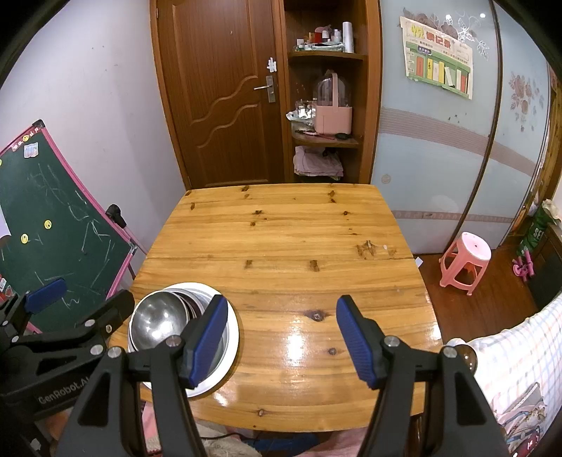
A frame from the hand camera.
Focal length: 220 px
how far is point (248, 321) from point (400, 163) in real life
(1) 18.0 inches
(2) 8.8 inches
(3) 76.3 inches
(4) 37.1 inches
(4) 37.1 inches
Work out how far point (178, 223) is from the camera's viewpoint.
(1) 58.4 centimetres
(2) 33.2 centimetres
(1) 58.4 centimetres
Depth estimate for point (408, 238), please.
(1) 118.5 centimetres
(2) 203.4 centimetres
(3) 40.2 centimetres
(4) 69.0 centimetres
(1) 118.5 centimetres
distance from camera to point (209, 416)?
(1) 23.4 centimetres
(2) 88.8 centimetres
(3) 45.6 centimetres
(1) 23.4 centimetres
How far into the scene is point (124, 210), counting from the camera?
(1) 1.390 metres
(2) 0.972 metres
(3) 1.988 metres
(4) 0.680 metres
(2) 0.972 metres
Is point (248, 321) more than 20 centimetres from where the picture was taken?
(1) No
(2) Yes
(2) Yes
